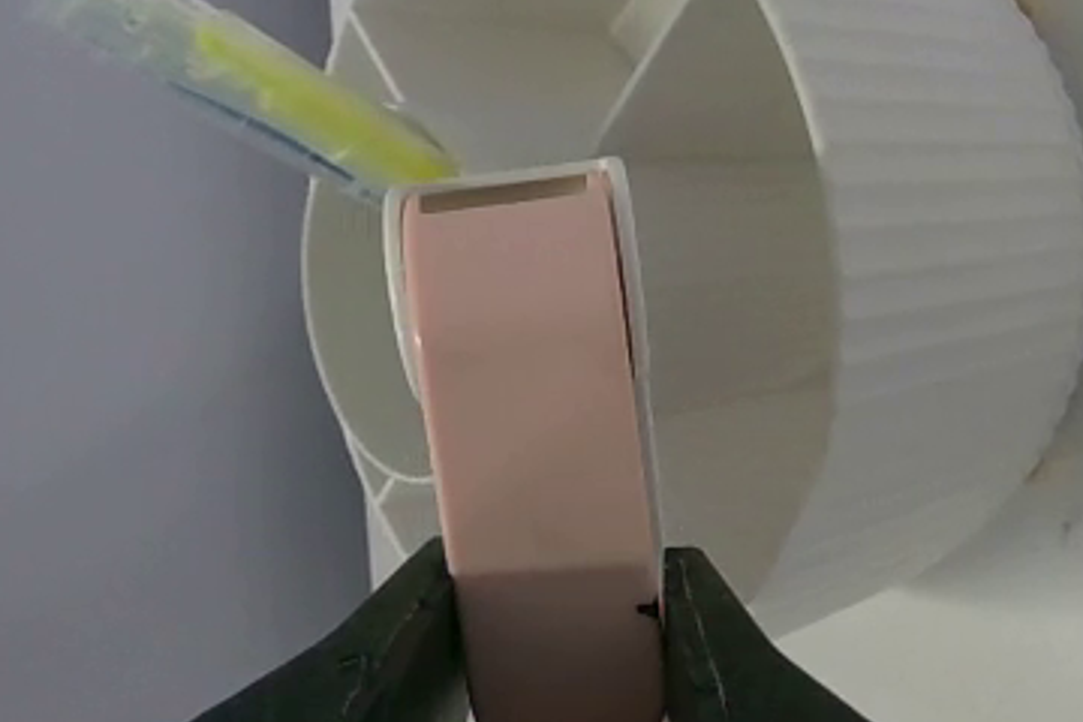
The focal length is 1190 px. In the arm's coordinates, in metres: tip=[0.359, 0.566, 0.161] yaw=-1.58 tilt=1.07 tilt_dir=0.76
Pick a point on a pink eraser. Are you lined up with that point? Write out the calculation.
Pink eraser: at (527, 431)
Where the gripper would land, going straight down: (882, 499)
Gap right in the picture ≈ 0.017 m (as if seen from straight overhead; perspective puts the point's pixel left of the landing spot)
Gap up in the picture ≈ 0.023 m
Picture right, in the arm's axes = (cos(yaw), sin(yaw)) = (cos(-1.58), sin(-1.58)) = (-0.009, -1.000)
Picture up, in the arm's axes = (-sin(yaw), cos(yaw)) = (1.000, -0.009)
Move = gap right × picture right + gap up × picture up = 0.017 × (-0.009, -1.000) + 0.023 × (1.000, -0.009) = (0.023, -0.017) m
Target = tip + move = (0.359, 0.566) + (0.023, -0.017) = (0.382, 0.549) m
Length of the move = √(0.023² + (-0.017)²) = 0.029 m
Lined up (within 0.02 m)? 0.029 ≥ 0.02, so no
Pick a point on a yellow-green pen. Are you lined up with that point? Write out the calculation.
Yellow-green pen: at (242, 64)
Where the gripper would land, going straight down: (882, 499)
Gap right in the picture ≈ -0.038 m
Gap up in the picture ≈ 0.064 m
Picture right, in the arm's axes = (cos(yaw), sin(yaw)) = (cos(-1.58), sin(-1.58)) = (-0.009, -1.000)
Picture up, in the arm's axes = (-sin(yaw), cos(yaw)) = (1.000, -0.009)
Move = gap right × picture right + gap up × picture up = -0.038 × (-0.009, -1.000) + 0.064 × (1.000, -0.009) = (0.064, 0.037) m
Target = tip + move = (0.359, 0.566) + (0.064, 0.037) = (0.423, 0.603) m
Length of the move = √(0.064² + 0.037²) = 0.074 m
Lined up (within 0.02 m)? 0.074 ≥ 0.02, so no
